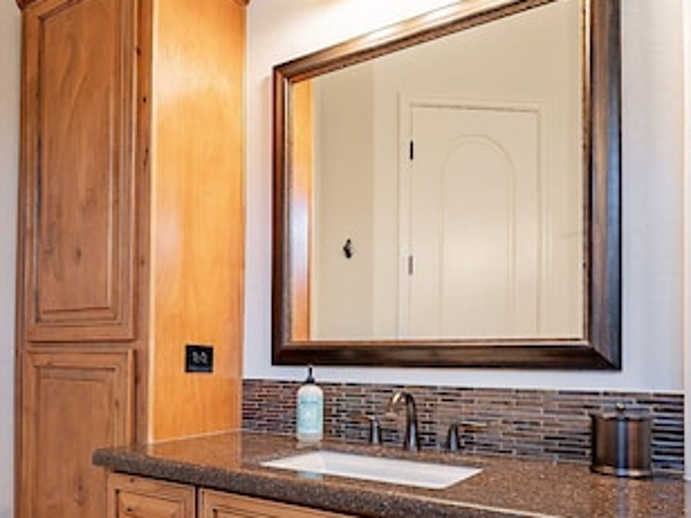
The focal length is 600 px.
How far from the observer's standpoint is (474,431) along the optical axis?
59.3 inches

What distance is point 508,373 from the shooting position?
60.0 inches

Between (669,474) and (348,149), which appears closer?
(669,474)

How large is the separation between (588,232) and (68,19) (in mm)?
1557

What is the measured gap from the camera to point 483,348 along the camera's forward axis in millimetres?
1545

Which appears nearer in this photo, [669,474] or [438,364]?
[669,474]

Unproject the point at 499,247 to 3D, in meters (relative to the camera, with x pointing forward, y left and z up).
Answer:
(1.60, -0.36, 0.02)

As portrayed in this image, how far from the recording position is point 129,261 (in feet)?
5.18

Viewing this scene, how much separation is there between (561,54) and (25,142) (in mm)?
1540

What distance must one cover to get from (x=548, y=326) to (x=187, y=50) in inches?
47.8

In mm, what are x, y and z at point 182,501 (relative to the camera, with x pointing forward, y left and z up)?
(1212, 352, -525)

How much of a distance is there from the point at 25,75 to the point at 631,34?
169cm

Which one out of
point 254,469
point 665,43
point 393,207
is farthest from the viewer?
point 393,207

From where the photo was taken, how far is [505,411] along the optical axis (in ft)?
4.86

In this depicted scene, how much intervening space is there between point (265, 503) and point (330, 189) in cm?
101

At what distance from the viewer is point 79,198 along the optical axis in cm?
171

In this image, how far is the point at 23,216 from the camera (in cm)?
184

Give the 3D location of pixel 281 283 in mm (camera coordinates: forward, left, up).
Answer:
(1830, 203, -80)

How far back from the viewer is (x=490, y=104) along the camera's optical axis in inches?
66.1

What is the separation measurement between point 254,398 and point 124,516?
2.00ft

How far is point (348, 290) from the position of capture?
1.79 meters

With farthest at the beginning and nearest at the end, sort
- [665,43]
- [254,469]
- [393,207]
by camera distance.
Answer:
[393,207], [665,43], [254,469]
